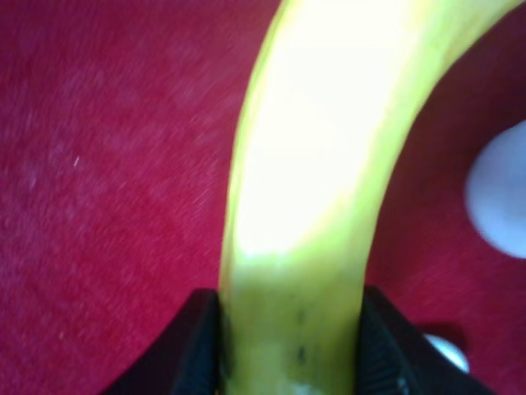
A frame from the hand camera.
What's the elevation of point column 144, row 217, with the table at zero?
About 0.00 metres.
